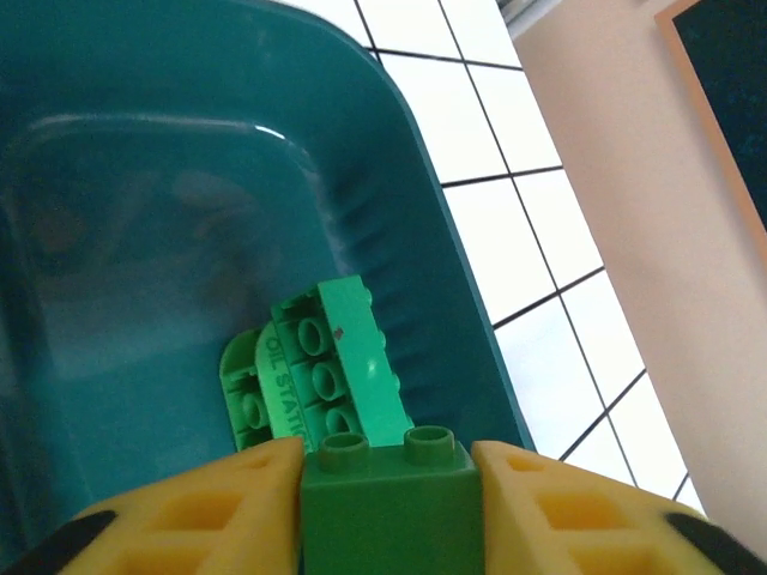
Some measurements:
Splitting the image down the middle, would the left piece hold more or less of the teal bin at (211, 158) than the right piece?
more
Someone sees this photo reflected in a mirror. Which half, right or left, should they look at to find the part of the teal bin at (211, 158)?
right
